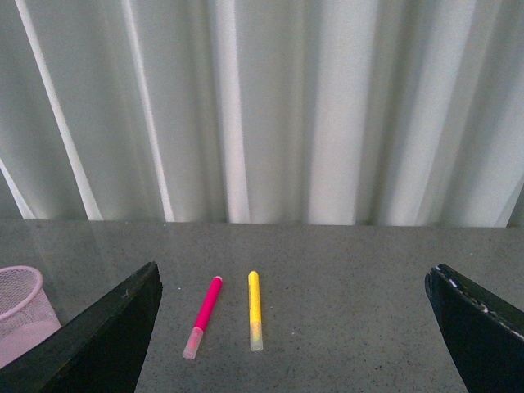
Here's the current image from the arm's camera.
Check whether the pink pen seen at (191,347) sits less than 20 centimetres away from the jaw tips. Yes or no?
no

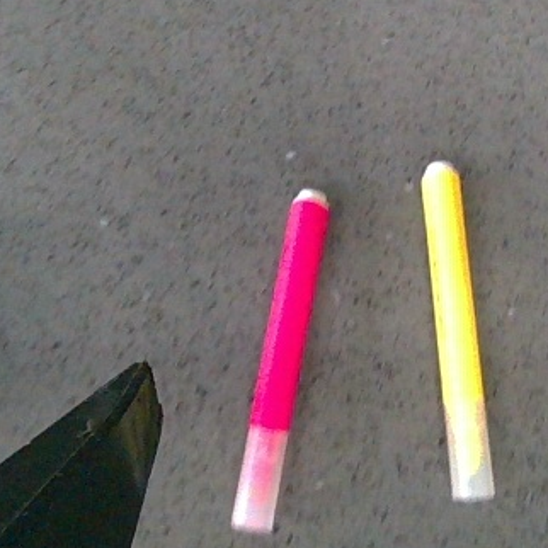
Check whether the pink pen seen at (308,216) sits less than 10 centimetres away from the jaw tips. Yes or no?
no

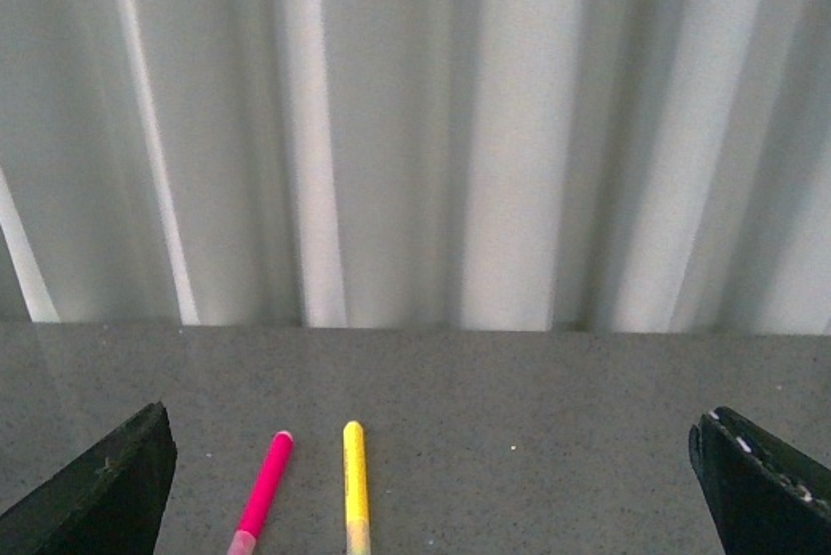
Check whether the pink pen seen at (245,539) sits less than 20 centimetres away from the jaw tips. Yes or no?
no

